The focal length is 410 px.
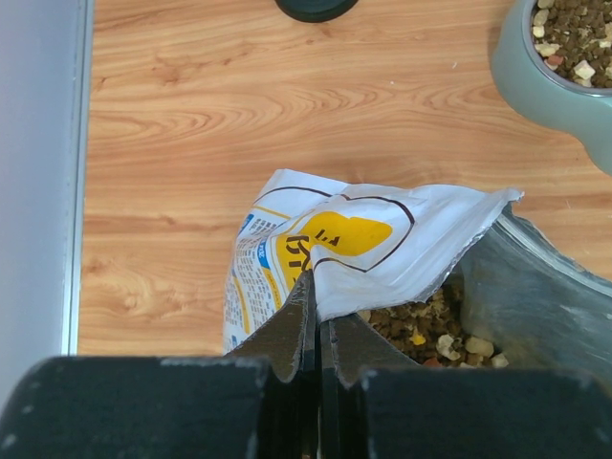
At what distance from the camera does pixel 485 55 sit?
1.336ft

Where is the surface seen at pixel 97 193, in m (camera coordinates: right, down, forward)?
(-0.244, -0.042, 0.492)

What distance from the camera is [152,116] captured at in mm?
485

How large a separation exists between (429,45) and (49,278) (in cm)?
50.3

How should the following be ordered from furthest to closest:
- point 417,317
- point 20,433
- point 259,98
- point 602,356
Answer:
point 259,98 > point 417,317 > point 602,356 > point 20,433

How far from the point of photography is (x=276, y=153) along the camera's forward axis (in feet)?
1.465

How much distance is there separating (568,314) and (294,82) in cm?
35.9

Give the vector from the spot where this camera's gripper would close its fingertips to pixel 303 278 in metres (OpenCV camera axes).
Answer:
(-0.005, -0.002, -0.008)

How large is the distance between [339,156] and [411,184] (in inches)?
3.11

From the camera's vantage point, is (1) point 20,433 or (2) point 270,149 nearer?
(1) point 20,433

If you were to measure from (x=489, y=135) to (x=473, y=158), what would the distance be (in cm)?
2.7

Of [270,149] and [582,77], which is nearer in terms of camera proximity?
[582,77]

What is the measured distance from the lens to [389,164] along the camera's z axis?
41.8 centimetres

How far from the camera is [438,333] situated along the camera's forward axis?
288 millimetres

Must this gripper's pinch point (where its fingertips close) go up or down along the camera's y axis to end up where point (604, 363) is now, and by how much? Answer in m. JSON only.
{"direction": "down", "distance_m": 0.043}

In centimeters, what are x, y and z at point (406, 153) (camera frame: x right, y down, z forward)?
(10.2, -7.7, 41.5)

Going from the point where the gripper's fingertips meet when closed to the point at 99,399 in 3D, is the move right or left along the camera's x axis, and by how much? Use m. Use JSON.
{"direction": "left", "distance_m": 0.021}

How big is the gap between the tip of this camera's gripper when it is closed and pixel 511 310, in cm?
12.4

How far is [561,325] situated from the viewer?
190 millimetres

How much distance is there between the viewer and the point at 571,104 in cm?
34.7

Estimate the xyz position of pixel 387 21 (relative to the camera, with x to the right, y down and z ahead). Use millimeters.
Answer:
(86, -219, 433)

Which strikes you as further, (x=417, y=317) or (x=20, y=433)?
(x=417, y=317)

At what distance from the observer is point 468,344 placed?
0.919ft

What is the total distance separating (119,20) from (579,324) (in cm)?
56.4

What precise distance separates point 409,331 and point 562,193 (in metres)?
0.214

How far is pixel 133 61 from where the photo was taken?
49.8 cm

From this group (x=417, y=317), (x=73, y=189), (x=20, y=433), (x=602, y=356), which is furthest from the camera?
(x=73, y=189)
